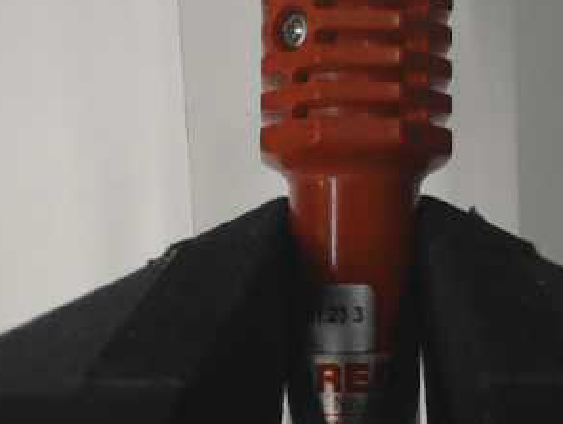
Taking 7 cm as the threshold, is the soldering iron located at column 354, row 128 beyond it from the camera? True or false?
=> True
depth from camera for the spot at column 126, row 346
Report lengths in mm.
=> ~94 mm
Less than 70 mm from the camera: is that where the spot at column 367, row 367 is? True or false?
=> False
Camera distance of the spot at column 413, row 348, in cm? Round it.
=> ~15 cm
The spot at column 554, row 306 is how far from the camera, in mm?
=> ~103 mm
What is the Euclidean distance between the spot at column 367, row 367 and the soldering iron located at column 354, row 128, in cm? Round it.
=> ~3 cm
